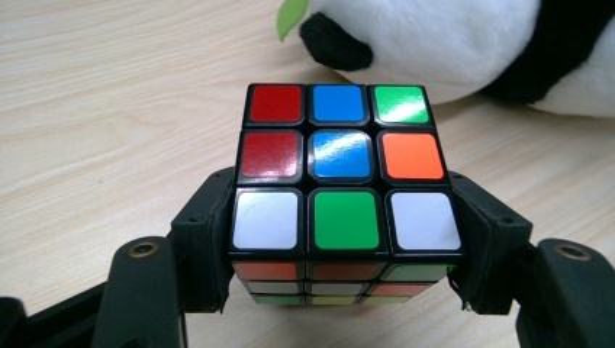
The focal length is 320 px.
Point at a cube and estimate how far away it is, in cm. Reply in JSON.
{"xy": [347, 177], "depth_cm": 7.8}
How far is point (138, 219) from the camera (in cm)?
15.4
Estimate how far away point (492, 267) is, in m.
0.067
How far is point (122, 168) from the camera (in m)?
0.170
